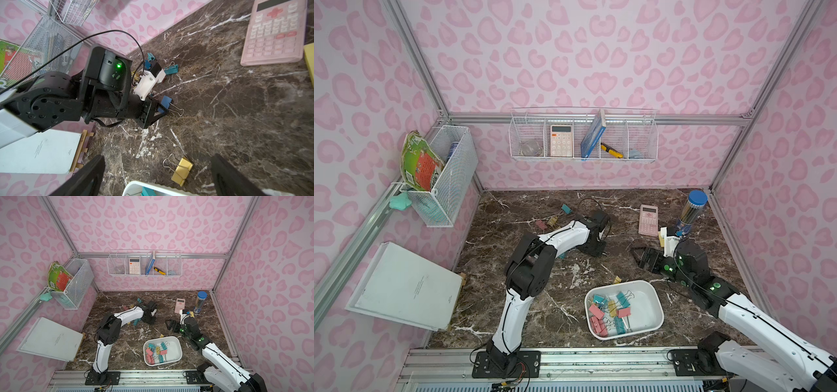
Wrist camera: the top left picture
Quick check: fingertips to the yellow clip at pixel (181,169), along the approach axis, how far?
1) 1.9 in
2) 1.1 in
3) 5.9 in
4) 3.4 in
4)
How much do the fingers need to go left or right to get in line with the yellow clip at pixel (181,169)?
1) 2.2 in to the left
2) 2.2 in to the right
2)
